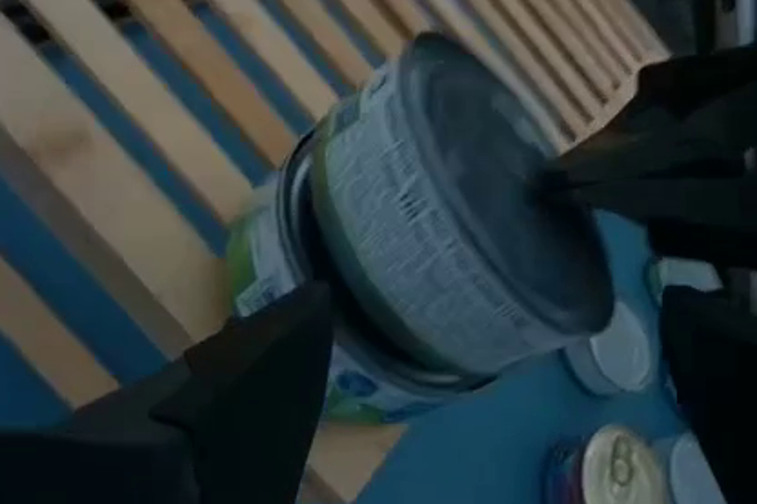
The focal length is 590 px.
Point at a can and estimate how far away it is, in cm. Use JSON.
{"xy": [470, 262], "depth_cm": 12.1}
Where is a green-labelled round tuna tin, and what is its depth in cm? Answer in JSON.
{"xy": [381, 390], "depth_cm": 14.3}
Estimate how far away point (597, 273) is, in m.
0.157
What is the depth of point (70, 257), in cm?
30.2
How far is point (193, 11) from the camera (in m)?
0.215
